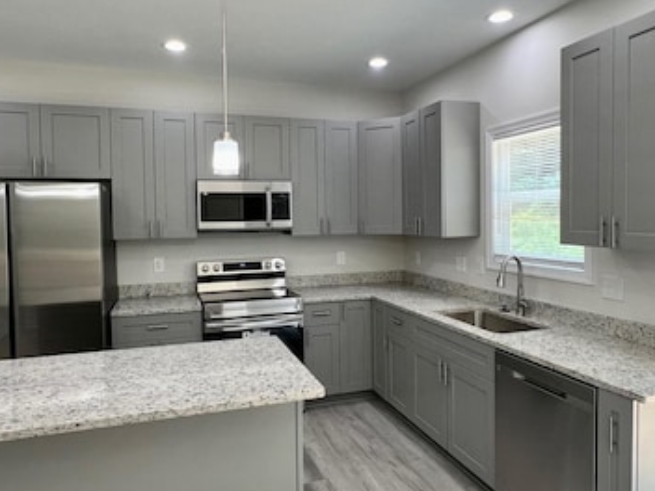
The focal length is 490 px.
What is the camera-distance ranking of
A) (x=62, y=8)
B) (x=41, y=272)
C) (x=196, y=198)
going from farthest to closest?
(x=196, y=198) > (x=41, y=272) > (x=62, y=8)

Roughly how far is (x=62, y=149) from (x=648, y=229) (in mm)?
3727

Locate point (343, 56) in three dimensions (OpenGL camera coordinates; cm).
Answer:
(12, 143, -362)

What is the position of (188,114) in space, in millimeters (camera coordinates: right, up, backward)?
(-1107, 1056, -3871)

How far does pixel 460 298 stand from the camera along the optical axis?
383cm

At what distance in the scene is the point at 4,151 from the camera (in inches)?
137

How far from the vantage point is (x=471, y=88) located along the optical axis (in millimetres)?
3664

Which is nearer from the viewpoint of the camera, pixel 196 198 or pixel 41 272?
pixel 41 272

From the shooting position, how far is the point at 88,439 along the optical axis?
1.76 m

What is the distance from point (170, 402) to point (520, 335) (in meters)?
1.82

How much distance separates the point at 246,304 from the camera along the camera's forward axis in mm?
3726

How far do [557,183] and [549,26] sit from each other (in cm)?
94

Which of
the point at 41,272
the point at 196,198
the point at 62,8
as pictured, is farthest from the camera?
the point at 196,198

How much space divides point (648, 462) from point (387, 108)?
3695 mm

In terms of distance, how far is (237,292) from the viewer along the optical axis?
4.17 m

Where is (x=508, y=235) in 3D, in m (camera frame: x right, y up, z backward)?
(1.29, 0.08, -3.43)

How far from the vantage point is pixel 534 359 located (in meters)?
2.22

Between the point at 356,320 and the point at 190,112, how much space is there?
2.17m

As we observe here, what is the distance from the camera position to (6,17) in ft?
9.30

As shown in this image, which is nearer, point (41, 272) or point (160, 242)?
point (41, 272)

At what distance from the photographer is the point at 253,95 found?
431cm

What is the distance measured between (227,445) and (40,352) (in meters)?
2.04
